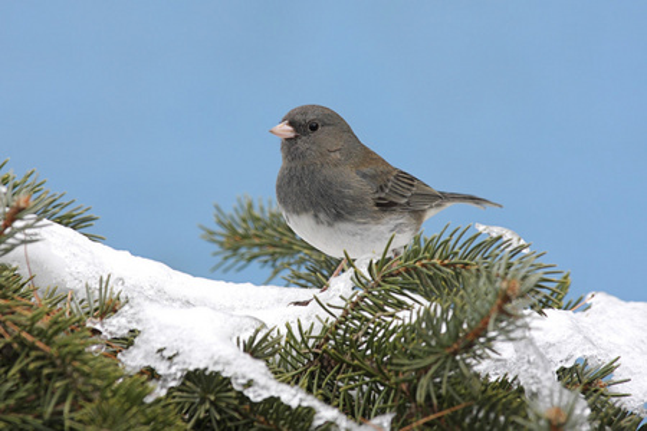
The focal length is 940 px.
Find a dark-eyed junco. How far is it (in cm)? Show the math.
Location: (348, 188)
Edge pixels: (271, 131), (498, 206)
Size in the image = √((498 − 271)² + (206 − 131)²) = 239 px
Actual size ≈ 14.0 cm
Depth = focal length × actual size ÷ size in the image = 940 × 14.0 ÷ 239 = 55.1 cm
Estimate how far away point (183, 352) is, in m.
0.330
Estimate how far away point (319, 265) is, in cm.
54.8
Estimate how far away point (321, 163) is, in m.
0.562
